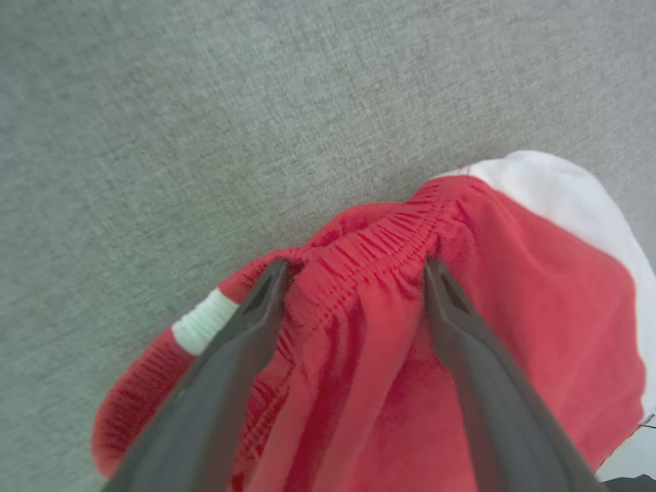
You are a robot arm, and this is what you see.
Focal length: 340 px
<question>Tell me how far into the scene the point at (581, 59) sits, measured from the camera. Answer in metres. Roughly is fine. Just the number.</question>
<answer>0.15</answer>
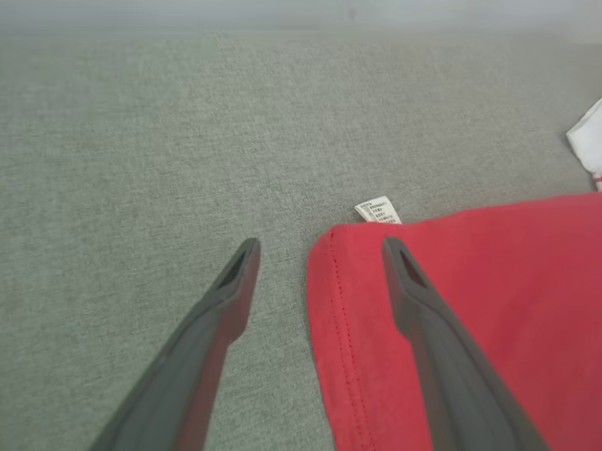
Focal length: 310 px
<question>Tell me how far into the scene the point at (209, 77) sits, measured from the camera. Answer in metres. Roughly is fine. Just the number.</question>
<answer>0.19</answer>
